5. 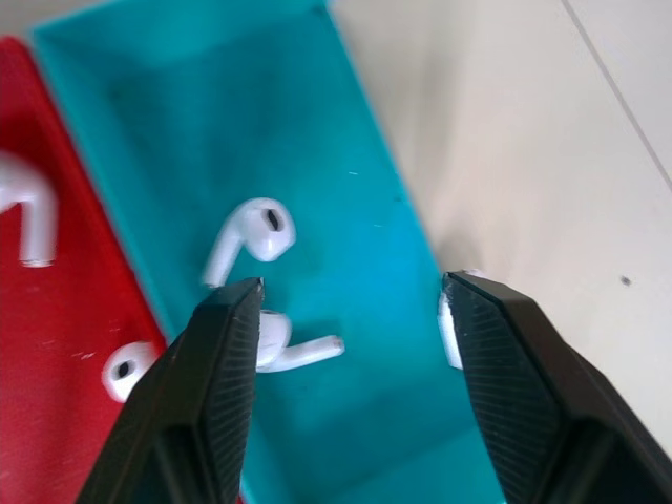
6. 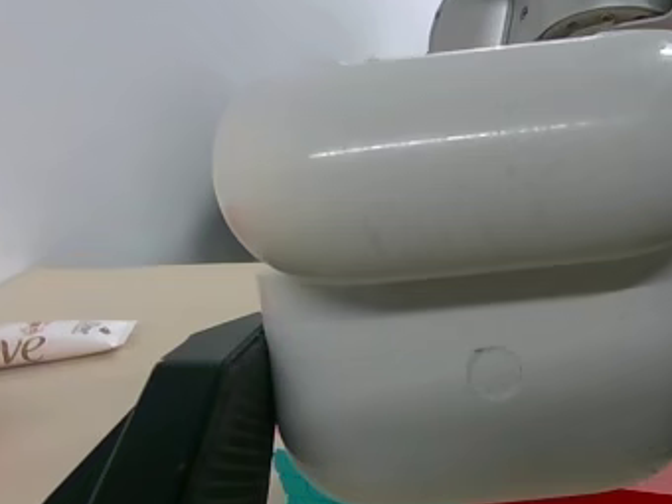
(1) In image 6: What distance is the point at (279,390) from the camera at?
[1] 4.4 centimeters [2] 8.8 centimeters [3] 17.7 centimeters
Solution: 2
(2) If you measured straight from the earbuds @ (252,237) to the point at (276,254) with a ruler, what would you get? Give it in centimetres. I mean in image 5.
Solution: 1.1 centimeters
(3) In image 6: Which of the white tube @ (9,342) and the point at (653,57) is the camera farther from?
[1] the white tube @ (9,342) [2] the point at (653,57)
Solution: 1
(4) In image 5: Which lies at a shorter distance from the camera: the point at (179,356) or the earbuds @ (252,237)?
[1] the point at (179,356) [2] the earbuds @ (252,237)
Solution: 1
